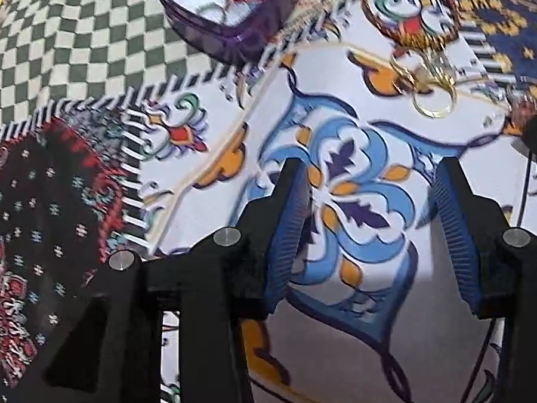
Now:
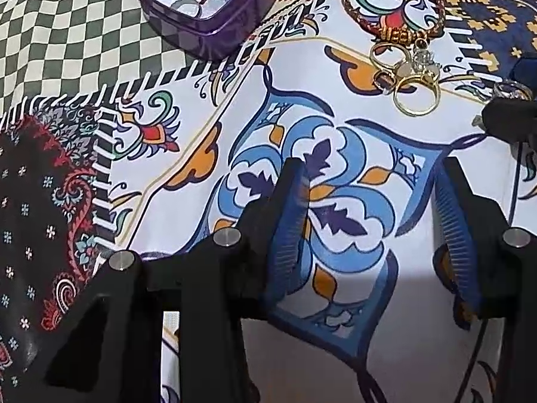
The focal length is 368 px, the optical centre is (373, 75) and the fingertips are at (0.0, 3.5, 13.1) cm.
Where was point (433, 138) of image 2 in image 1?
[449, 138]
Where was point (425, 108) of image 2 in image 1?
[442, 110]
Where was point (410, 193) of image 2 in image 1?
[429, 188]
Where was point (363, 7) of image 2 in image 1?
[382, 13]
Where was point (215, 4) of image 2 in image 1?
[238, 10]
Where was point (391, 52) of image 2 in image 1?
[409, 56]
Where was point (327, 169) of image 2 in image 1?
[352, 167]
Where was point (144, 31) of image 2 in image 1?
[168, 35]
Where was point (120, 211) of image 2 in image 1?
[150, 209]
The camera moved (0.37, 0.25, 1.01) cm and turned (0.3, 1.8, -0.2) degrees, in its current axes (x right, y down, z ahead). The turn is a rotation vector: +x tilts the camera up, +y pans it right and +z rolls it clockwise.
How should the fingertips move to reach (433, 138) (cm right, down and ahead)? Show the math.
Match in image 1: (449, 138)
Lens distortion: small
With the camera's turn undone = (449, 138) rotated by (-0.3, -1.8, 0.2) degrees = (437, 140)
Disparity in x = 437 - 433 = 4 px, too small to triangulate
Depth: about 14.2 cm
Right of the camera = (x - centre x) * depth / focal length = (433 - 373) * 14.2 / 368 = 2.3 cm
Down from the camera = (y - centre y) * depth / focal length = (138 - 75) * 14.2 / 368 = 2.4 cm
Offset = (right, down, depth) - fingertips = (2.3, 2.4, 14.2) - (0.0, 3.5, 13.1) = (2.3, -1.1, 1.1) cm
Between the fingers? maybe
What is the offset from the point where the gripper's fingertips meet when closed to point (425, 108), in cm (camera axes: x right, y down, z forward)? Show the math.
Match in image 1: (442, 110)
Lens distortion: small
With the camera's turn undone = (442, 110) rotated by (-0.3, -1.8, 0.2) degrees = (430, 112)
Disparity in x = 430 - 425 = 5 px, too small to triangulate
Depth: about 15.1 cm
Right of the camera = (x - centre x) * depth / focal length = (425 - 373) * 15.1 / 368 = 2.1 cm
Down from the camera = (y - centre y) * depth / focal length = (108 - 75) * 15.1 / 368 = 1.4 cm
Offset = (right, down, depth) - fingertips = (2.1, 1.4, 15.1) - (0.0, 3.5, 13.1) = (2.1, -2.1, 2.0) cm
Between the fingers? no
